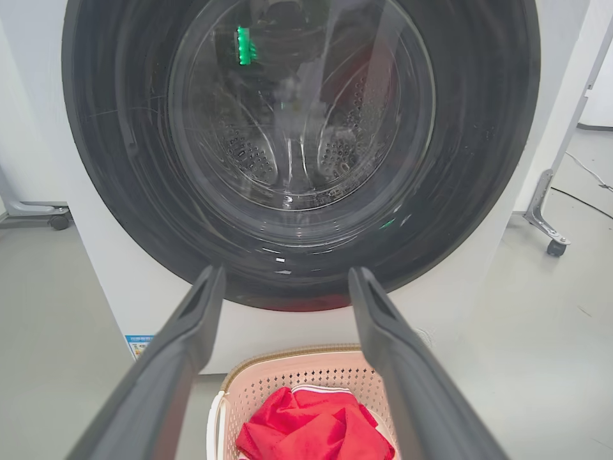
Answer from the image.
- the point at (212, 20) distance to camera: 293 mm
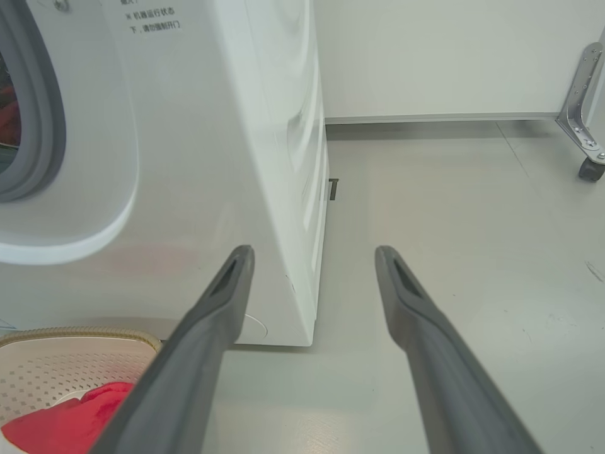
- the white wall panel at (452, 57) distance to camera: 647 mm
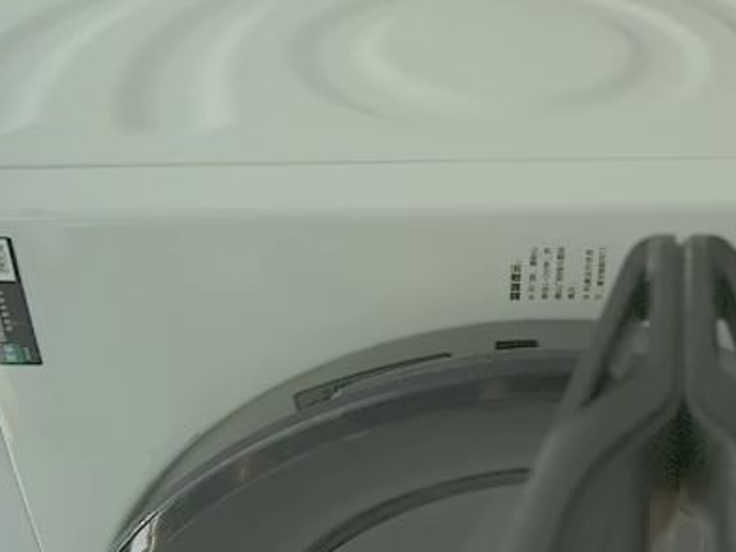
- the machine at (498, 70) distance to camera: 406 mm
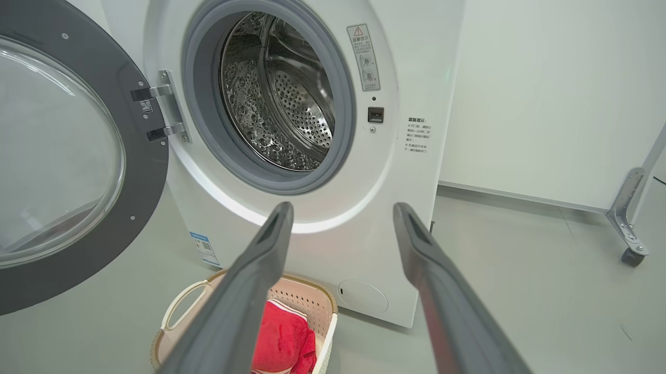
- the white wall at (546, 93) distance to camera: 680 mm
